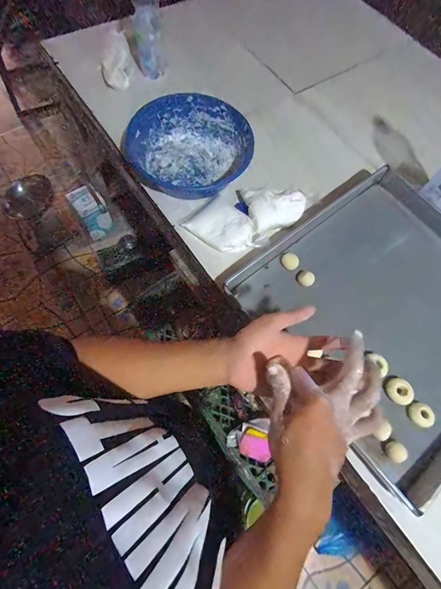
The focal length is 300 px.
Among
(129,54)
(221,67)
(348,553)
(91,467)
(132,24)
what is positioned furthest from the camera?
(348,553)

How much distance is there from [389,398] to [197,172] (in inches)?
23.47

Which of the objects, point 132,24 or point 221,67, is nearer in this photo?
point 132,24

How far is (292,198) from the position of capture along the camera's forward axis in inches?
24.10

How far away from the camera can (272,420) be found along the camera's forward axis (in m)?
0.336

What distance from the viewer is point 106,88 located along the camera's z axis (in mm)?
758

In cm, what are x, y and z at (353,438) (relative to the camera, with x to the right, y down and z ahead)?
(14.8, 15.9, 33.7)

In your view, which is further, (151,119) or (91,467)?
(151,119)

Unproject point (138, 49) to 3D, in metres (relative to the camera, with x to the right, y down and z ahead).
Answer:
(-0.194, -0.580, 0.721)

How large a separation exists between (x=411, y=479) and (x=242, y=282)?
16.73 inches

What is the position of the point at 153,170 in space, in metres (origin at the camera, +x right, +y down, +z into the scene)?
(-0.149, -0.275, 0.677)

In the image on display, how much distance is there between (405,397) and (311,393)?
1.029 feet

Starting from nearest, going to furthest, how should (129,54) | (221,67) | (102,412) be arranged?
(102,412), (129,54), (221,67)

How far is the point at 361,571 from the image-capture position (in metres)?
1.124

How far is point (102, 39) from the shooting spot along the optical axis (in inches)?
25.20

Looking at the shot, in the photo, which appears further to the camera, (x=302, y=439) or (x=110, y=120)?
(x=110, y=120)

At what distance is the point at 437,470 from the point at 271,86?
93.6cm

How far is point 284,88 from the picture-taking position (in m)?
0.836

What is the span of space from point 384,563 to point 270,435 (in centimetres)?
123.6

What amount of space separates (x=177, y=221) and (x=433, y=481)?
62.2 cm

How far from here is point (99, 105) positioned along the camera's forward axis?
2.612ft

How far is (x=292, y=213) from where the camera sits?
61.8 cm

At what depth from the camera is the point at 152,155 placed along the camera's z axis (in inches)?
27.11
